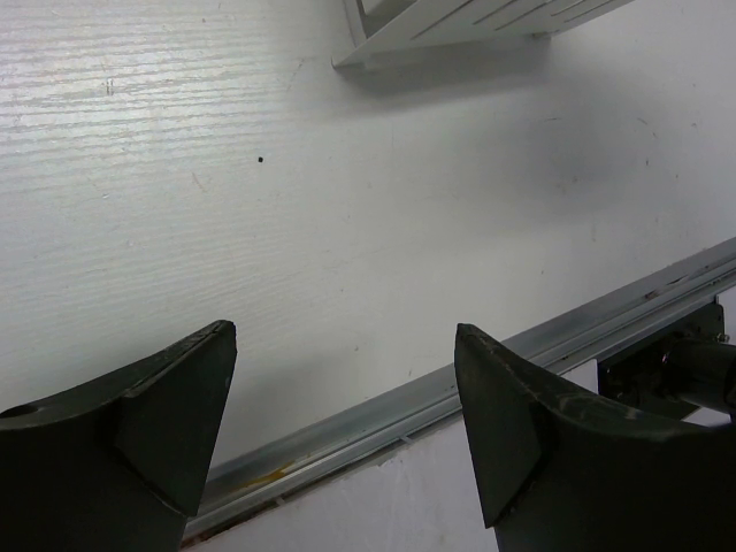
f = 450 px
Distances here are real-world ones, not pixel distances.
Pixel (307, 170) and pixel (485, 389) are 183 mm apart.
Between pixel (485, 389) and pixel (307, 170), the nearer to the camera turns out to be pixel (485, 389).
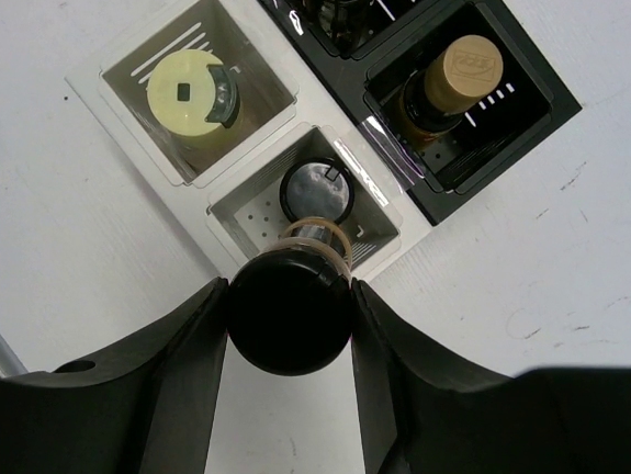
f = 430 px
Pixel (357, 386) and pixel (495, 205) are 293 mm apart.
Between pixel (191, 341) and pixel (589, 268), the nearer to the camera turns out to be pixel (191, 341).
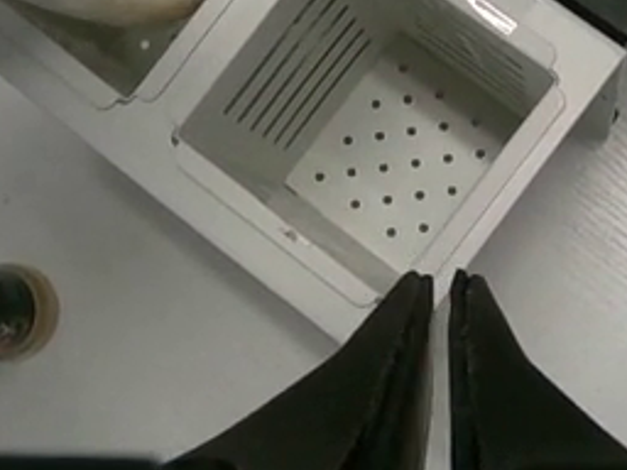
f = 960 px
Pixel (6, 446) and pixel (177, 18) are 218 mm apart.
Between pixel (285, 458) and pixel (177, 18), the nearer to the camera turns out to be pixel (285, 458).
